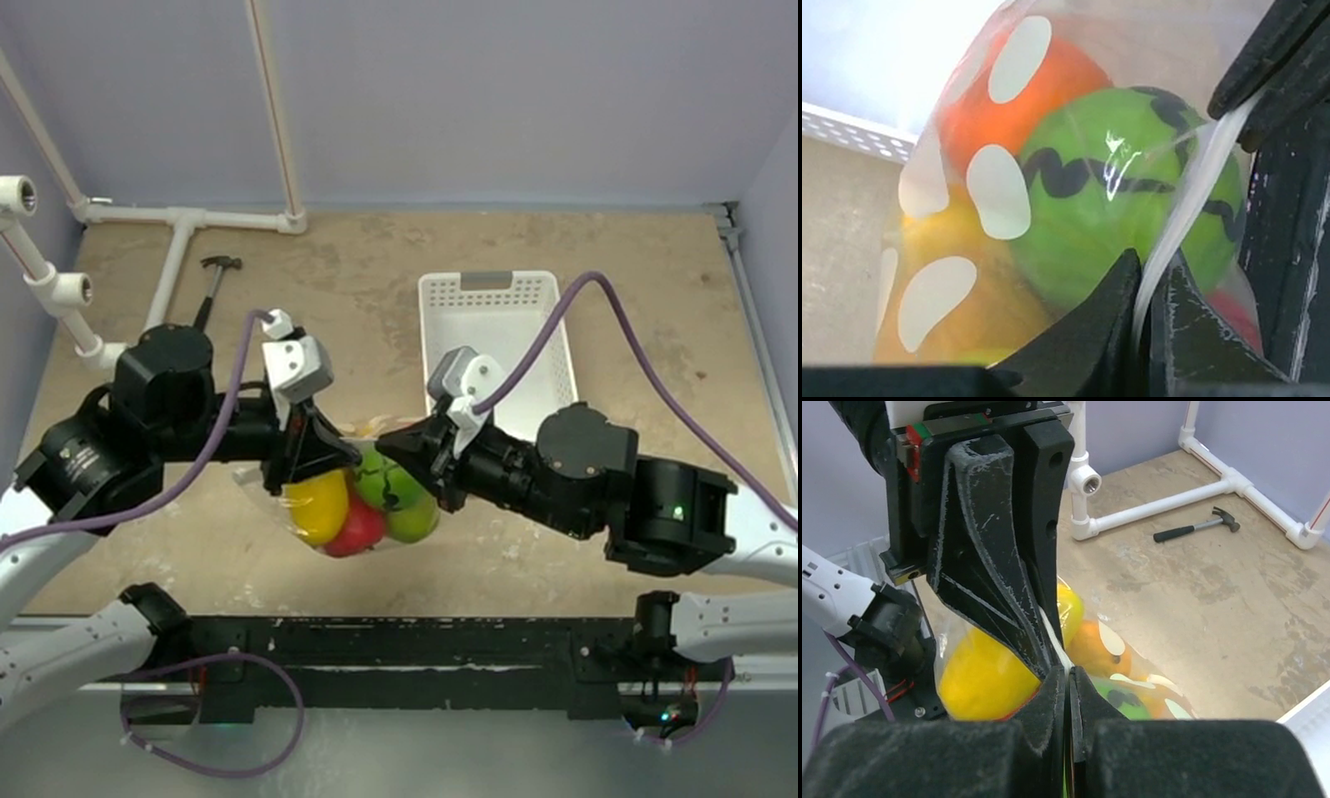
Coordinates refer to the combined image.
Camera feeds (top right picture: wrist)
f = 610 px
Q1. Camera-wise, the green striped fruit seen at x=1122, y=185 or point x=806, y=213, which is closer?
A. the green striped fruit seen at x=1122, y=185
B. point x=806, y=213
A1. A.

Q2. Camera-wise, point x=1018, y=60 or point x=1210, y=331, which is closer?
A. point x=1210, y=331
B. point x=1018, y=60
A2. A.

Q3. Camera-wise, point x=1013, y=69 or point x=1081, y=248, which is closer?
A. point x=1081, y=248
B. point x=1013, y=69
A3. A.

